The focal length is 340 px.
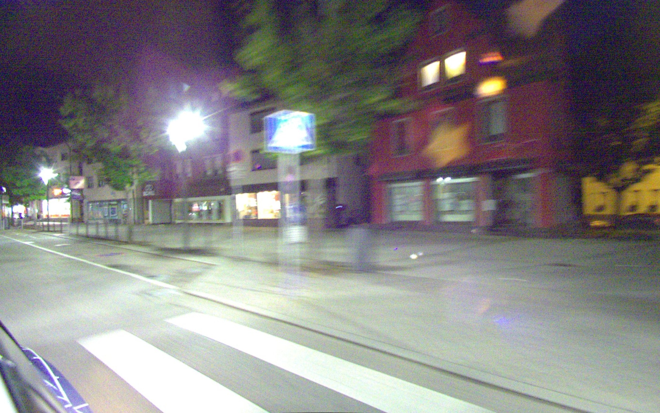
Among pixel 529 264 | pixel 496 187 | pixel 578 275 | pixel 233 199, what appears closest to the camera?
pixel 578 275

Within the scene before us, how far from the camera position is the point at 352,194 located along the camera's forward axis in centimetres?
2341

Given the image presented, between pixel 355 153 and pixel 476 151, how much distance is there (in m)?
8.83

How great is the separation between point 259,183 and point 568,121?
19339 millimetres

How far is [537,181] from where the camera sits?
1375 centimetres

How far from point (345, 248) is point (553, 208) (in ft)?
28.2

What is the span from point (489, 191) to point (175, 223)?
2659 cm

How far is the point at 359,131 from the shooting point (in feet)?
24.8

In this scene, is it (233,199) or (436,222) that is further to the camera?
(233,199)

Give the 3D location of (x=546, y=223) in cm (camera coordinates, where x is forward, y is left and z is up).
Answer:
(1353, -874, -69)

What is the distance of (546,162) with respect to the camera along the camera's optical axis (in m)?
13.5

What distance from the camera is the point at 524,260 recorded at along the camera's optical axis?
9.39m

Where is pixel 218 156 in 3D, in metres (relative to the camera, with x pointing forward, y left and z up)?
(27.81, 8.61, 3.85)

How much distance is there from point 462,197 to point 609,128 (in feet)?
33.2

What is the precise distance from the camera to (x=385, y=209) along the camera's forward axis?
756 inches

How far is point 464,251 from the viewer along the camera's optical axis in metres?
11.2

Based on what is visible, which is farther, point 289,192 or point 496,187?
point 289,192

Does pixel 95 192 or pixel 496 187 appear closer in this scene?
pixel 496 187

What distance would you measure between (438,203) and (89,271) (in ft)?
48.6

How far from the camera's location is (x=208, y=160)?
28.8 meters

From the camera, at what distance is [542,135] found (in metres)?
13.6

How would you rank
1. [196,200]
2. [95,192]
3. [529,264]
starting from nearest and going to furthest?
1. [529,264]
2. [196,200]
3. [95,192]

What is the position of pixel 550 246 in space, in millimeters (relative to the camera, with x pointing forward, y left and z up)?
(11457, -7529, -1345)
